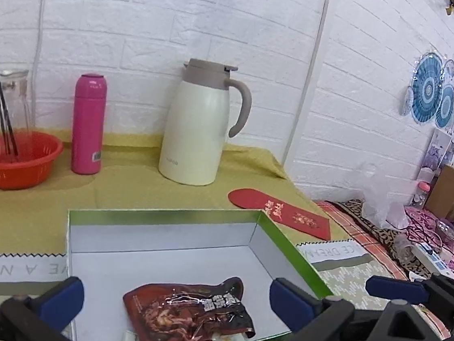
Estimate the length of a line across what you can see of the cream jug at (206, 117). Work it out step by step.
True size: about 26.3 cm
Edges: (183, 184), (225, 64)
Size in the image = sqrt((225 - 183)^2 + (184 - 64)^2) = 127 px
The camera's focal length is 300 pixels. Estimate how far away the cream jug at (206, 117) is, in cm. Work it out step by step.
Depth = focal length * true size / size in the image = 300 * 26.3 / 127 = 62.1 cm
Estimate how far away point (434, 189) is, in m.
1.131
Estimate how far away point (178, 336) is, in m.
0.280
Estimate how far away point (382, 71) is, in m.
0.765
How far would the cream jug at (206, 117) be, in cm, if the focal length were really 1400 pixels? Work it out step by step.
Depth = focal length * true size / size in the image = 1400 * 26.3 / 127 = 289.9 cm
